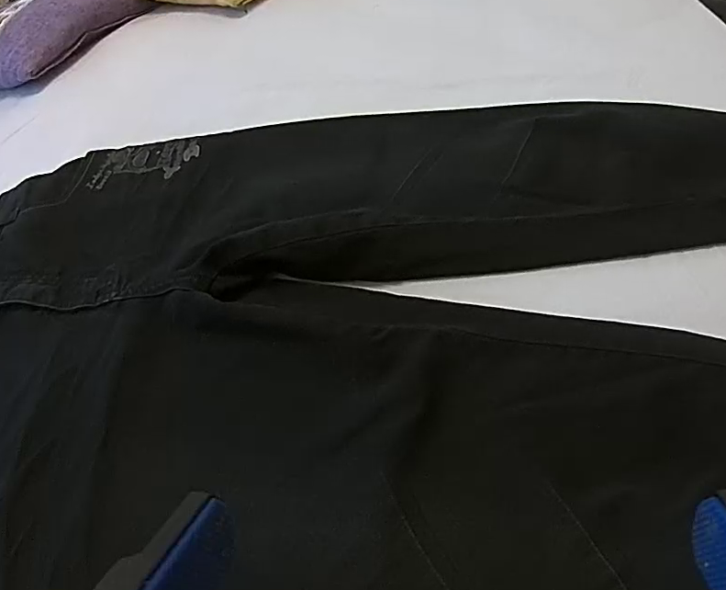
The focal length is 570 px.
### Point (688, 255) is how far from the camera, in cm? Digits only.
33.7

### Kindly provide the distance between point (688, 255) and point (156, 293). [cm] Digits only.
35.3

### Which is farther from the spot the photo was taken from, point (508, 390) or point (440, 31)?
point (440, 31)

